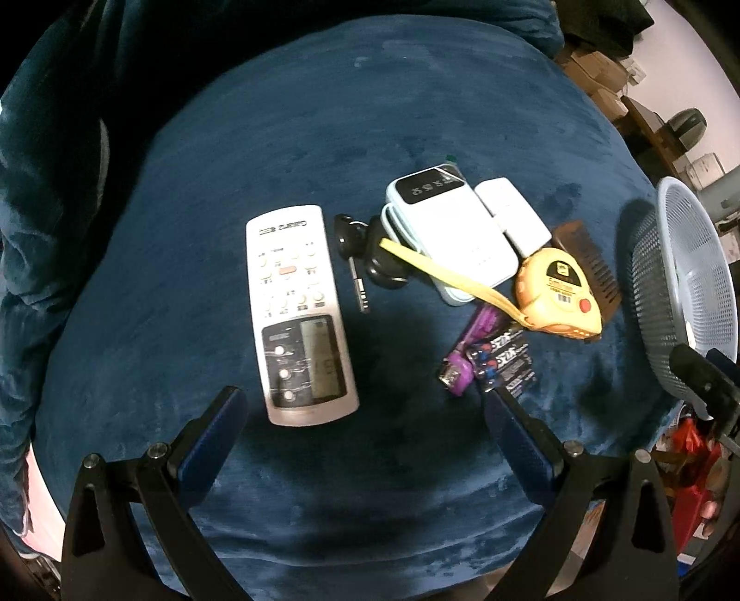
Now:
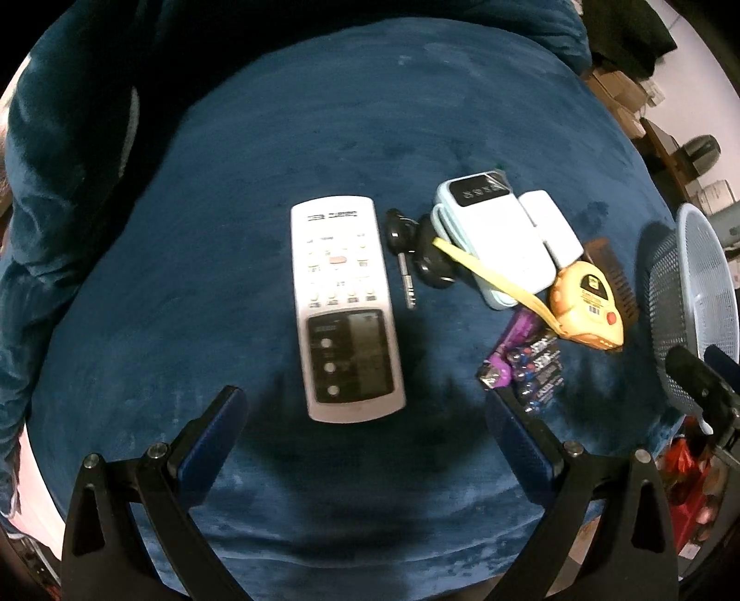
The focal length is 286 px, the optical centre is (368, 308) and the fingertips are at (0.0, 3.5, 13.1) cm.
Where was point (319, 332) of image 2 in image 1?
[273, 340]
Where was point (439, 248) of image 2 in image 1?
[385, 249]
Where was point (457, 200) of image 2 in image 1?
[405, 198]
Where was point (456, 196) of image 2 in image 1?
[403, 194]
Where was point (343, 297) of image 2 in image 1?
[293, 305]
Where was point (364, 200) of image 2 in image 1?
[313, 209]
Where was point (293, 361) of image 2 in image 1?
[254, 369]
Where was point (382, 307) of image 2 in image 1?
[331, 312]
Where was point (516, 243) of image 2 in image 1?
[471, 235]
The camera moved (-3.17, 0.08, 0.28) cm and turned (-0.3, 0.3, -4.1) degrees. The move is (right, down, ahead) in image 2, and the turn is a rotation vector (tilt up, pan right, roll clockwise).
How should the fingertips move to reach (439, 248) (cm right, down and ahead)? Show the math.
Match in image 1: (385, 249)
Lens distortion: small
With the camera's turn undone = (385, 249) rotated by (0.3, -0.3, 4.1) degrees = (388, 249)
Shift in x = 388 - 439 = -51 px
Pixels from centre = 388 - 368 = 20 px
Depth = (focal length * move right - pixels from centre * move ahead) / shift = (286 * (-3.17) - 20 * 0.28) / (-51) = (-906.62 - 5.6) / (-51) = -912.22 / (-51) = 17.9 cm
Right of the camera ≈ 4.6 cm
Down from the camera ≈ -3.9 cm
Offset = (right, down, depth) - fingertips = (4.6, -3.9, 17.9) - (0.0, 3.5, 13.1) = (4.6, -7.4, 4.8) cm
Would the fingertips close on that exact spot? no
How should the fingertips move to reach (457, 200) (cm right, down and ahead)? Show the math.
Match in image 1: (405, 198)
Lens distortion: too large to triangulate
Depth by eye ≈ 17.8 cm
Right of the camera ≈ 6.1 cm
Down from the camera ≈ -7.4 cm
Offset = (right, down, depth) - fingertips = (6.1, -7.4, 17.8) - (0.0, 3.5, 13.1) = (6.1, -10.9, 4.7) cm
Would the fingertips close on that exact spot? no
